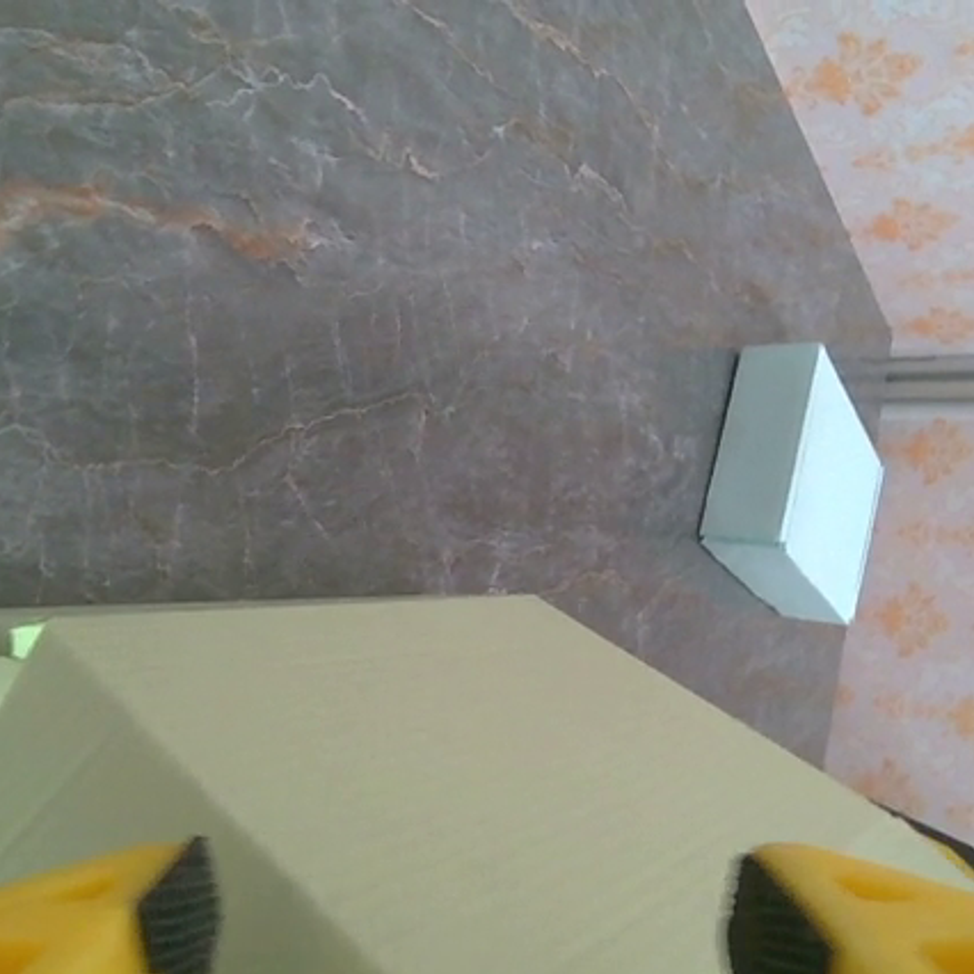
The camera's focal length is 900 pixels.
* **the box at column 799, row 469 forward separation from the jaw tips along the gripper's pointing direction:** 0.327 m
* **the box at column 799, row 469 lateral side vs the fingertips:** right
